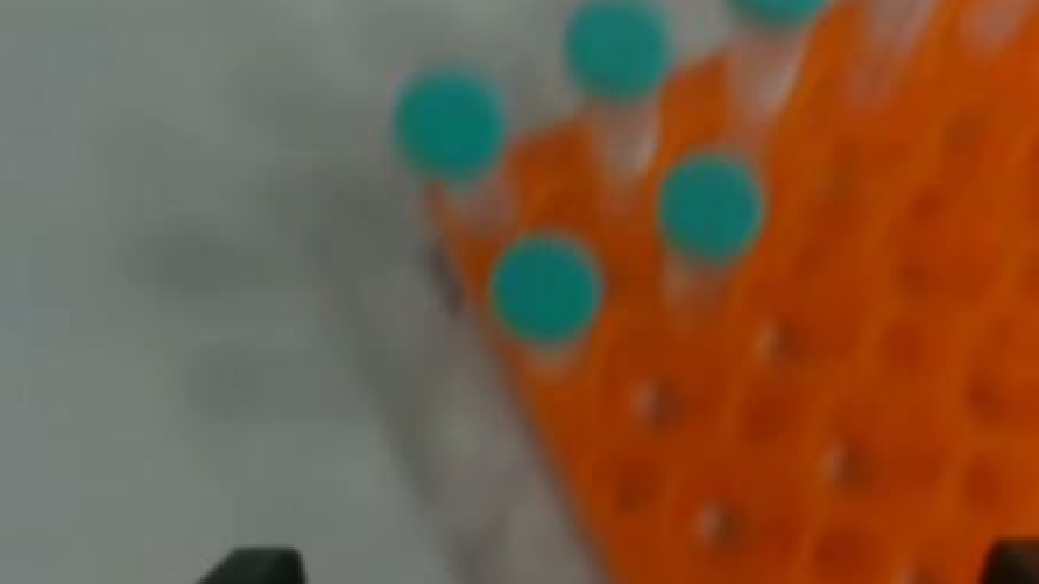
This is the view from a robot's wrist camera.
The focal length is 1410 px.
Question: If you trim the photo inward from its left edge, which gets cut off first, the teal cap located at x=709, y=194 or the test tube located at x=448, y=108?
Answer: the test tube

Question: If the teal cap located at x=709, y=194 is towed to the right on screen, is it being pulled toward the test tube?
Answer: no

